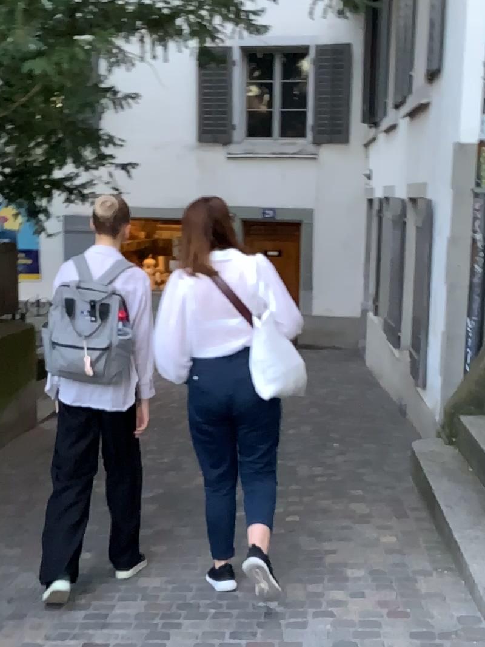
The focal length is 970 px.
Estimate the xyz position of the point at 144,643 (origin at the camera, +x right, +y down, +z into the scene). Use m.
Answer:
(-0.37, 1.19, 3.56)

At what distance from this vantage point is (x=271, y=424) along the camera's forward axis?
403cm

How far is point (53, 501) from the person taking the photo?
4.12 m

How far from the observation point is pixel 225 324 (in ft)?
12.8

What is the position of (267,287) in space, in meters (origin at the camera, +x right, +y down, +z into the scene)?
(0.10, -0.14, 3.90)

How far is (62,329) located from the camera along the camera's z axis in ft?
13.1

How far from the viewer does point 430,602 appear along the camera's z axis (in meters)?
3.86

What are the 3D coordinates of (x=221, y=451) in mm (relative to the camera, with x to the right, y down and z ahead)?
(-87, 535, 4014)

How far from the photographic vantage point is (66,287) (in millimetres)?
4005

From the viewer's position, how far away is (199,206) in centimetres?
397

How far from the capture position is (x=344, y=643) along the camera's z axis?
3.49 meters

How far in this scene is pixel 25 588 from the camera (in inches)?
166
